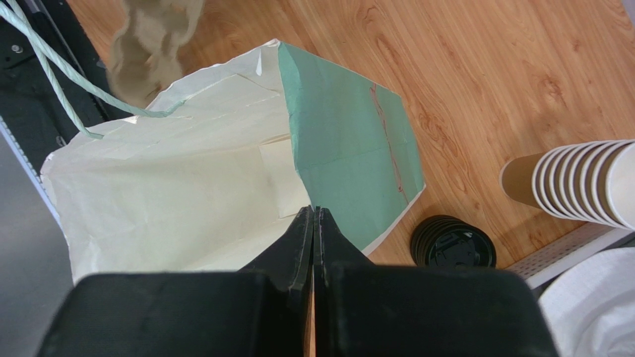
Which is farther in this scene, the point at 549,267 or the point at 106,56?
the point at 106,56

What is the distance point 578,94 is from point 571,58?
5.5 centimetres

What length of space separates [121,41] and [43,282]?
0.355m

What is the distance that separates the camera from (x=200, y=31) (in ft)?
1.477

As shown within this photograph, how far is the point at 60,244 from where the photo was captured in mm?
448

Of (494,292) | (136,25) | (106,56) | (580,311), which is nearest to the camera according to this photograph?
(494,292)

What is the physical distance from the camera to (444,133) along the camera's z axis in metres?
0.469

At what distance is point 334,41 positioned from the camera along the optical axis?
1.502 ft

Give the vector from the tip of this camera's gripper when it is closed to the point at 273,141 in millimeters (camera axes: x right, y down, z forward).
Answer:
(-51, -64, 265)

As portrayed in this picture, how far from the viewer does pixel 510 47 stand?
1.535 ft

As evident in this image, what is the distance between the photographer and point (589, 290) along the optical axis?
0.372m

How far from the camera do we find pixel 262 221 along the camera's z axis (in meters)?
0.402

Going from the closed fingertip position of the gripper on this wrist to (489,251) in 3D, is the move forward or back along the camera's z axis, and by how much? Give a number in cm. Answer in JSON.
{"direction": "forward", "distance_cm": 24.8}

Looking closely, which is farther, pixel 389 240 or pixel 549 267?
pixel 389 240

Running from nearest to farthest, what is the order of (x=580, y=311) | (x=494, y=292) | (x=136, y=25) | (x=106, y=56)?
(x=494, y=292)
(x=580, y=311)
(x=136, y=25)
(x=106, y=56)

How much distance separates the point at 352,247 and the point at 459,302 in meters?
0.064

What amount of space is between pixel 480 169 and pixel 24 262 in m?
0.669

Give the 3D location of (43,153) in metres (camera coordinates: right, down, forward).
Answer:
(-0.375, -0.033, 0.441)

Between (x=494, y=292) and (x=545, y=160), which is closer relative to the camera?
(x=494, y=292)

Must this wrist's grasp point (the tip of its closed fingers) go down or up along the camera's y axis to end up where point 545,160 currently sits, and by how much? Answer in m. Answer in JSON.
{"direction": "up", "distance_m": 0.036}

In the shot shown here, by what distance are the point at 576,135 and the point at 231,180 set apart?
0.507 metres

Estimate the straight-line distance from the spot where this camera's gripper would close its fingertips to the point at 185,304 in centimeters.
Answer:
11.8

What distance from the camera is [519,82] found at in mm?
470

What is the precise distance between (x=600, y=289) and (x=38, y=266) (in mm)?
729

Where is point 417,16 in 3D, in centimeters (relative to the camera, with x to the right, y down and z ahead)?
(15.1, -23.4, 46.1)

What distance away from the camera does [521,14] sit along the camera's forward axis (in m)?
0.466

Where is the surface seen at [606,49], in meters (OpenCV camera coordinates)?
(0.437, -0.190, 0.473)
